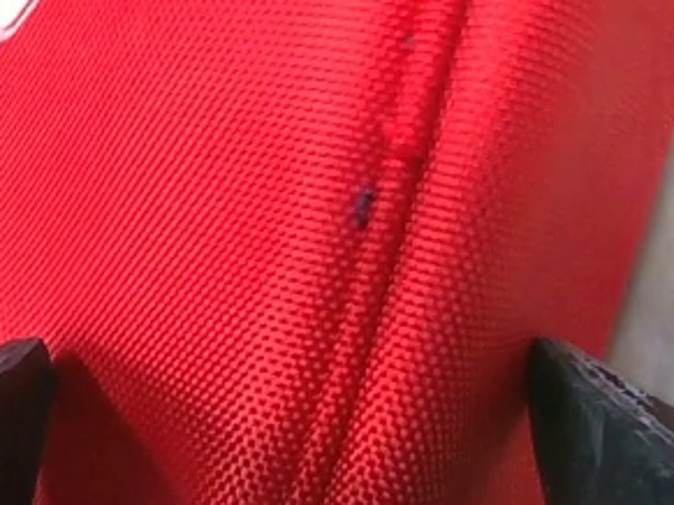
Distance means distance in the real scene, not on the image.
Operator: Kindly provide the distance between the point at (15, 422) and the point at (547, 260).
Robot: 8 cm.
Operator: How far would I have to move to get from the point at (661, 15) to the point at (82, 334) in a straight line?
Robot: 11 cm.
Operator: In the actual world, the point at (550, 374) is how far from the point at (526, 191)?
Robot: 3 cm.
Operator: Looking at this photo, what's the depth of the point at (15, 422)?
Robot: 12 cm.
Operator: camera to the point at (526, 191) distance pls
Robot: 12 cm.
